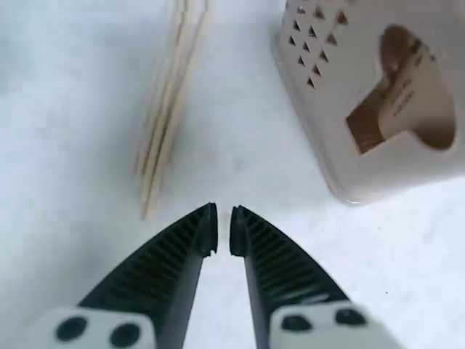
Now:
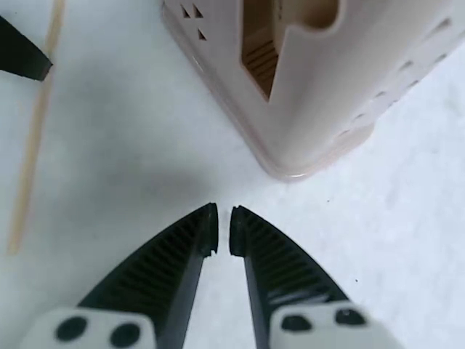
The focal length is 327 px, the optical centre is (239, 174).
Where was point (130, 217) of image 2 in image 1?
[223, 208]
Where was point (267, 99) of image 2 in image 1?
[360, 153]
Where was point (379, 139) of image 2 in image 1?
[428, 186]
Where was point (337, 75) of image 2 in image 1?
[428, 172]
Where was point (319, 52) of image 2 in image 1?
[422, 158]
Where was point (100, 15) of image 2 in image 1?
[221, 36]
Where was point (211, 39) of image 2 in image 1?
[321, 92]
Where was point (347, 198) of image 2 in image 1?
[392, 229]
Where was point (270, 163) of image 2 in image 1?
[338, 189]
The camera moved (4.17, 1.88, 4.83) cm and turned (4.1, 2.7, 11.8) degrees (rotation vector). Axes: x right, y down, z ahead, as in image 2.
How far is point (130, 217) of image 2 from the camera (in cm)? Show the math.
Match in image 1: (223, 208)
Lens distortion: small
Corrected for the turn = (223, 208) rotated by (-4.1, -2.7, -11.8) degrees = (217, 236)
Disparity in x = 217 − 130 = 87 px
Pixels from centre = 217 − 239 = -22 px
Depth = (focal length × move right − pixels from centre × move ahead) / disparity = (327 × 4.17 − (-22) × 4.83) / 87 = (1363.59 − (-106.26)) / 87 = 1469.85 / 87 = 16.9 cm
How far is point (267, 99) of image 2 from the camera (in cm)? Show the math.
Match in image 1: (360, 153)
Lens distortion: small
Corrected for the turn = (360, 153) rotated by (-4.1, -2.7, -11.8) degrees = (338, 154)
Disparity in x = 338 − 267 = 71 px
Pixels from centre = 338 − 239 = 99 px
Depth = (focal length × move right − pixels from centre × move ahead) / disparity = (327 × 4.17 − 99 × 4.83) / 71 = (1363.59 − 478.17) / 71 = 885.42 / 71 = 12.5 cm
